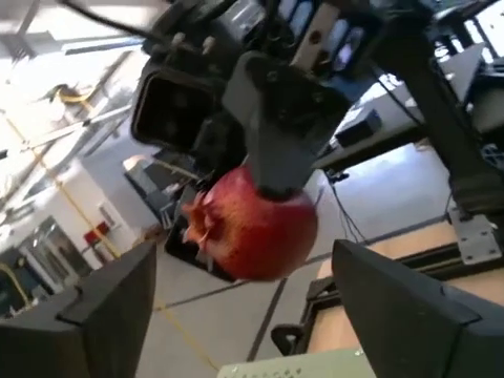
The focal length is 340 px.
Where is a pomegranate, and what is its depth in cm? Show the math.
Location: (253, 231)
Edges: (193, 202), (309, 252)
Size in pixels = sqrt((309 - 193)^2 + (252 - 202)^2) = 126 px
Real size ≈ 4.7 cm
Depth = focal length * real size / size in pixels = 340 * 4.7 / 126 = 12.7 cm
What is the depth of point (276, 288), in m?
2.633
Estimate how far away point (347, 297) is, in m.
0.095
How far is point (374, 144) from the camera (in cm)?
101.6
